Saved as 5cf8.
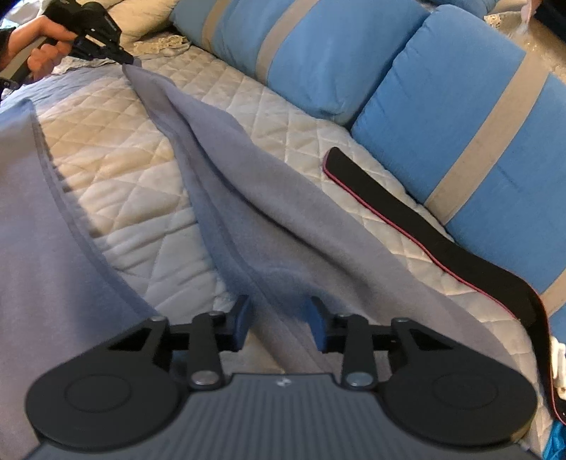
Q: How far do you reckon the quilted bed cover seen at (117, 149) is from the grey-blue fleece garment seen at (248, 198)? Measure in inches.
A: 6.1
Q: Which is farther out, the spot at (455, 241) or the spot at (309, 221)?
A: spot at (455, 241)
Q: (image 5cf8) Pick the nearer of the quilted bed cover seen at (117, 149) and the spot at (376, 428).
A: spot at (376, 428)
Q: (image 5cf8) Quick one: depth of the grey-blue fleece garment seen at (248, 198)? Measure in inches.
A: 8.6
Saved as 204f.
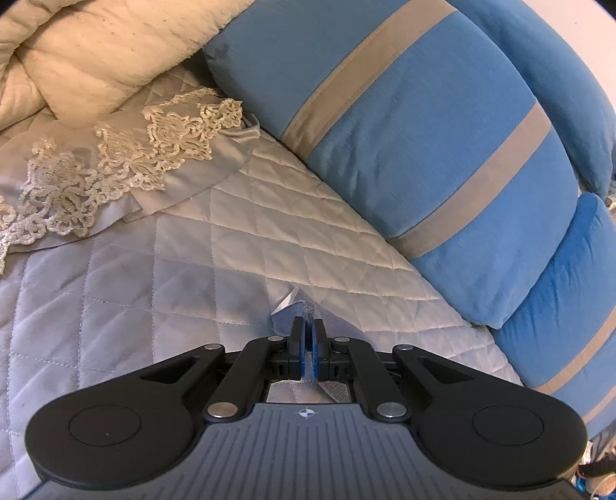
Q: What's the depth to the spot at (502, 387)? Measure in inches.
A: 2.4
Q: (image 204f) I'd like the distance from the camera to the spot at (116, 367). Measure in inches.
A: 5.0
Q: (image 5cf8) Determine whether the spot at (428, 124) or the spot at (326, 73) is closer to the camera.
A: spot at (428, 124)
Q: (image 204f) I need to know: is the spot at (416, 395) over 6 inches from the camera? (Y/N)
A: N
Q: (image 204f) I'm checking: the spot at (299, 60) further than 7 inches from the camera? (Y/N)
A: Y
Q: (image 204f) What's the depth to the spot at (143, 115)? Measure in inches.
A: 9.3
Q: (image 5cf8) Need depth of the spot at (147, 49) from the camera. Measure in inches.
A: 17.8
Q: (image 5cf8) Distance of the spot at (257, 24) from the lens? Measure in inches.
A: 15.4
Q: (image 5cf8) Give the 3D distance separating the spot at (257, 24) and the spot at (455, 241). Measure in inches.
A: 20.7
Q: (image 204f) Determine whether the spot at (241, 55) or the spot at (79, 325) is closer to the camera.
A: spot at (79, 325)
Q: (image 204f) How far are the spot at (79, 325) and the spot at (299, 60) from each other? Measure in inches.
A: 13.5
